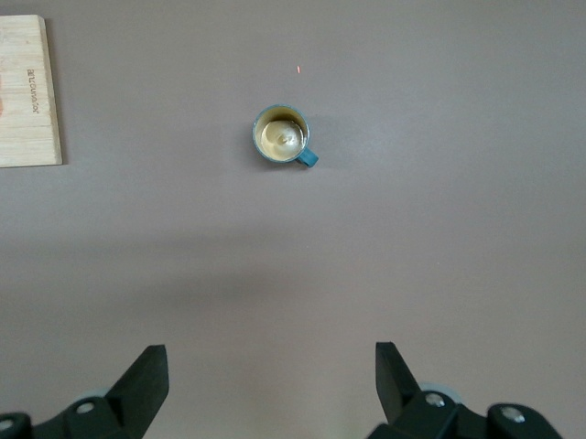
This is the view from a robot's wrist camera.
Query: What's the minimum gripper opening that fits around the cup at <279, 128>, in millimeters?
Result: 91 millimeters
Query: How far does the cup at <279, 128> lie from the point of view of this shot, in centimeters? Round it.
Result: 60 centimeters
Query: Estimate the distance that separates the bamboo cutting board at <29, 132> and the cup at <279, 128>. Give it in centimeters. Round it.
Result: 42 centimeters
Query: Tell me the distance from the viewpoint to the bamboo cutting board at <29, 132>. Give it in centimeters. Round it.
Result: 59 centimeters
